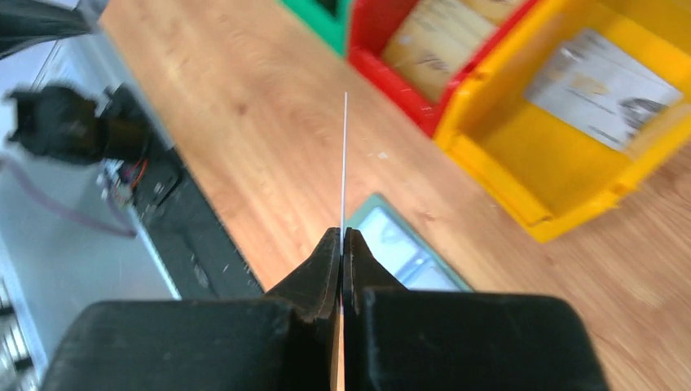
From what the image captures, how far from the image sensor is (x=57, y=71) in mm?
610

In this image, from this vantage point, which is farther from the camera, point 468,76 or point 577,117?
point 577,117

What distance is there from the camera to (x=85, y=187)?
57.4 centimetres

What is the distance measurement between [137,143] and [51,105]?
4.26 inches

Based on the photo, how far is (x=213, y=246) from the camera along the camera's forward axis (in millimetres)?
449

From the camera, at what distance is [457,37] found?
1.036 ft

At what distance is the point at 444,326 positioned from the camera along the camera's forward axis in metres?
0.032

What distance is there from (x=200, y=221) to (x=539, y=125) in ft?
1.320

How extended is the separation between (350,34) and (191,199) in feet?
0.995

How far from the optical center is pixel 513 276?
0.302m

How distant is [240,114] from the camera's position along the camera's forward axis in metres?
0.438

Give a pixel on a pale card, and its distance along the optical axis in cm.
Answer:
(599,90), 27.3 cm

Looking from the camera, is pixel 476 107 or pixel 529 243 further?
pixel 529 243

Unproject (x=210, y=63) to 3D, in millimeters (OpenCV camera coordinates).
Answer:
(-175, -174, 462)

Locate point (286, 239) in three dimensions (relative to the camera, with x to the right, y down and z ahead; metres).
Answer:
(-0.064, 0.053, 0.405)

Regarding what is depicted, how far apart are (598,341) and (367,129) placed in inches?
10.63

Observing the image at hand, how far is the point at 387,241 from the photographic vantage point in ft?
1.126

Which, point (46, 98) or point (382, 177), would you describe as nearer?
point (382, 177)
